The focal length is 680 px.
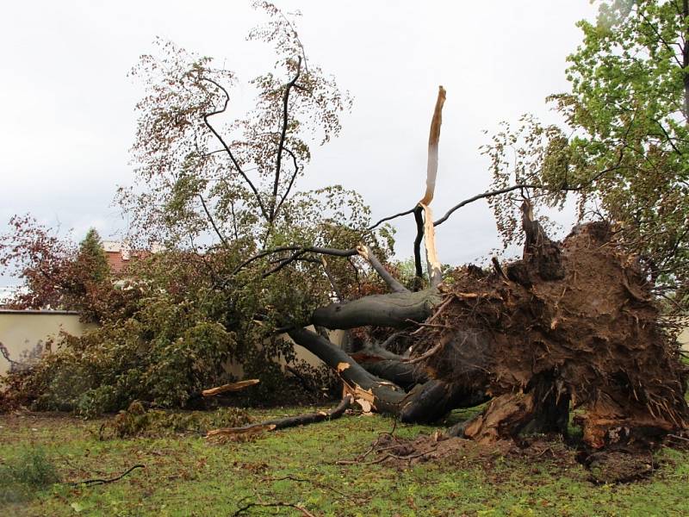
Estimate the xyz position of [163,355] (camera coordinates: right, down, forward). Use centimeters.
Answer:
(-237, 126, 883)

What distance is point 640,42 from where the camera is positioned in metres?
16.2

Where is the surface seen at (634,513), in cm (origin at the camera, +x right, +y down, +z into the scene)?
(182, 160, 425)

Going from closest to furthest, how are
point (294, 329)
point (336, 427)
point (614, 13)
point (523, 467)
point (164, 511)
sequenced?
1. point (164, 511)
2. point (523, 467)
3. point (336, 427)
4. point (294, 329)
5. point (614, 13)

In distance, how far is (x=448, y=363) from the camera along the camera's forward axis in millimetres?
6199

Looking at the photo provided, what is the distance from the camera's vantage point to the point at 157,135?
1184 centimetres

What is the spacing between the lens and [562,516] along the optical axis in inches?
165

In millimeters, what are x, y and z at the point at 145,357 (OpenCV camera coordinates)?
(-2689, 1336, 9164)

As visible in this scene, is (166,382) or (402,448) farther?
(166,382)

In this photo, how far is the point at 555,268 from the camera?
594cm

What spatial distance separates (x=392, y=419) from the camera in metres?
8.25

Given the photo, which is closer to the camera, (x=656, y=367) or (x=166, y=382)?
(x=656, y=367)

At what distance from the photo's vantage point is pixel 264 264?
973 cm

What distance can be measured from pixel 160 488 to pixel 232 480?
534mm

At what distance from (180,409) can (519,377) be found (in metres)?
5.30

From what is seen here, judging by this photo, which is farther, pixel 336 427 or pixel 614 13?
pixel 614 13

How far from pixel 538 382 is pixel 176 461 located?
3.26m

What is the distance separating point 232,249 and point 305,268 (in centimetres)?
114

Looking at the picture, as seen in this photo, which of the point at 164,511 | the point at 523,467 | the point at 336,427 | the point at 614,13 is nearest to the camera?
the point at 164,511

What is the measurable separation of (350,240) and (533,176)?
2.97 metres

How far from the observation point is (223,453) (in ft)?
20.3

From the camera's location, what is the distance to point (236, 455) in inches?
241

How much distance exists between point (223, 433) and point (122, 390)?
8.38 feet
